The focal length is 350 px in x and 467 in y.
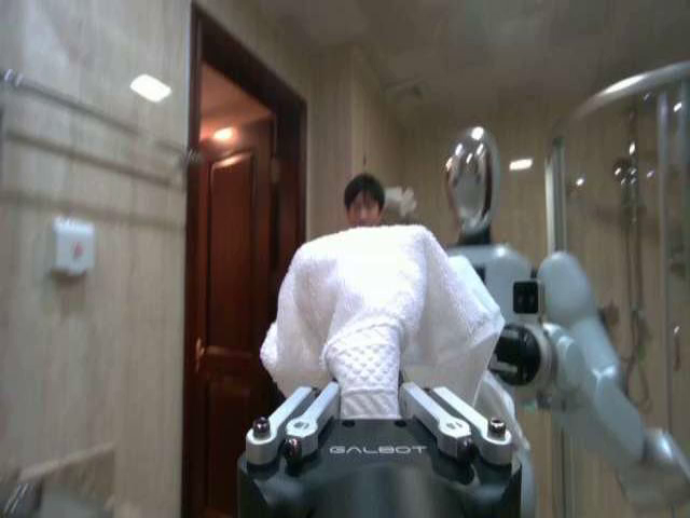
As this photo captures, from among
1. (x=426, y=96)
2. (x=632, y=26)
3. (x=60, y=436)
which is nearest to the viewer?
(x=60, y=436)

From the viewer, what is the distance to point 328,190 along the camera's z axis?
1.974 metres

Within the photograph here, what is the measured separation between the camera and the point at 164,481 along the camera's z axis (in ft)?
3.951

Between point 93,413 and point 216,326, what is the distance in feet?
3.689

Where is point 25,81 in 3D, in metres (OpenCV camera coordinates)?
(-0.793, -0.335, 0.838)

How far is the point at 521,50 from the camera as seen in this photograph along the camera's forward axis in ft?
6.505

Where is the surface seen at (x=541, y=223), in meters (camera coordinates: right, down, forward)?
(1.348, -0.211, 2.399)

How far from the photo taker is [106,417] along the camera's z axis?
1.035m

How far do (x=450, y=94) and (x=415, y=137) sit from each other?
0.434 metres

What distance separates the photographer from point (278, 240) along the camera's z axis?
1975 millimetres

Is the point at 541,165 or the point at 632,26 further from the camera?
the point at 541,165

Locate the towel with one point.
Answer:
(376,297)

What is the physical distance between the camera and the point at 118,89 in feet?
3.598

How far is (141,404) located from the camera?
113.4cm

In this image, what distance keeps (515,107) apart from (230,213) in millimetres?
2044

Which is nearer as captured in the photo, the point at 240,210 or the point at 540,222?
the point at 240,210

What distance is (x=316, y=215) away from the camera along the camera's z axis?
199.6 centimetres

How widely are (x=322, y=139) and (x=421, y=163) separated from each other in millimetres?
1024
